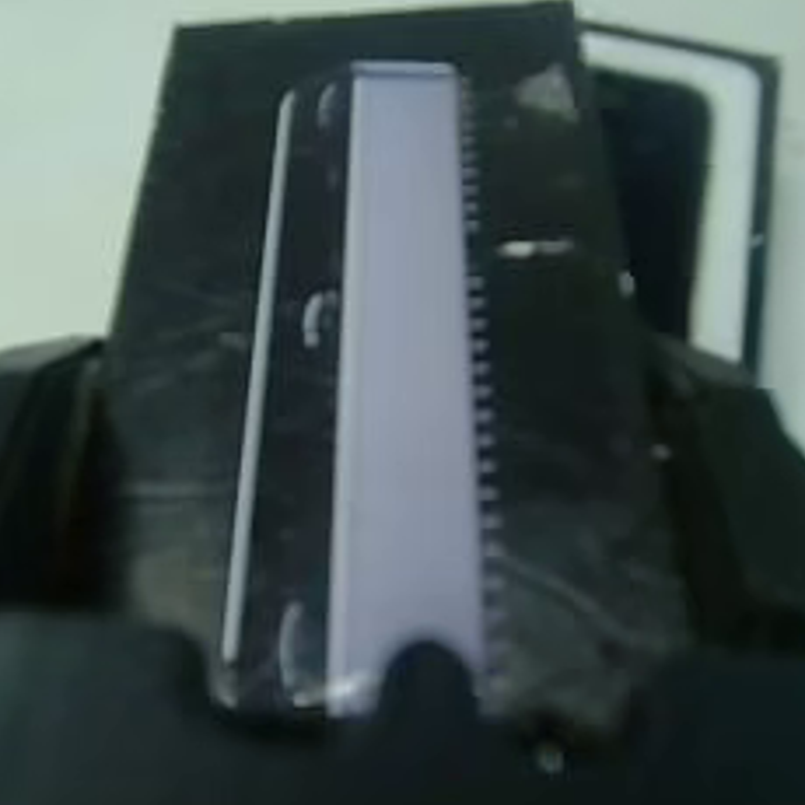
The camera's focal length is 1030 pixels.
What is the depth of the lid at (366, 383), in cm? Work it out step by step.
Physical size ≈ 5.1 cm
Opposite edges: (101, 398), (647, 368)
Size in the image = sqrt((647 - 101)^2 + (398 - 368)^2) = 547 px
Distance = focal length * physical size / size in the image = 1030 * 5.1 / 547 = 9.6 cm
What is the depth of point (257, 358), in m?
0.10
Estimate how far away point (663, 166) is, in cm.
18.4
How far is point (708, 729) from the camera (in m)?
0.06
